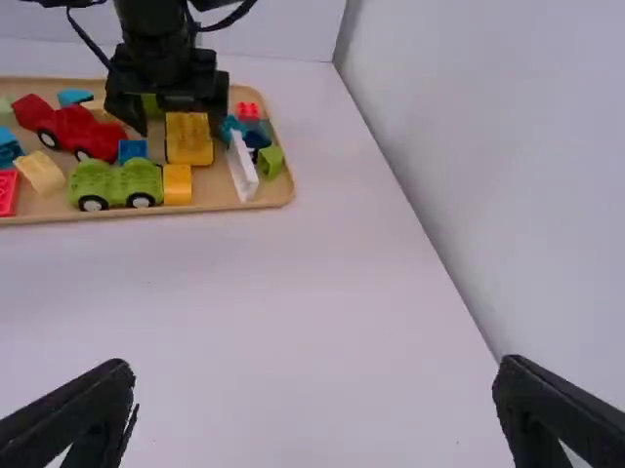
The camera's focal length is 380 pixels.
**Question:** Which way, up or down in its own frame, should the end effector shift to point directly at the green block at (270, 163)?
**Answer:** Down.

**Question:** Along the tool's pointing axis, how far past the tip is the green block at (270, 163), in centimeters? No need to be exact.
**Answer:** 42 cm.

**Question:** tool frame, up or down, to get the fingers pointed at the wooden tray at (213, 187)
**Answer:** Down.

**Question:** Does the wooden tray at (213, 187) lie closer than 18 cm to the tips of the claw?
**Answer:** No.

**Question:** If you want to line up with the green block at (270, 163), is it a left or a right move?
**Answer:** Left.

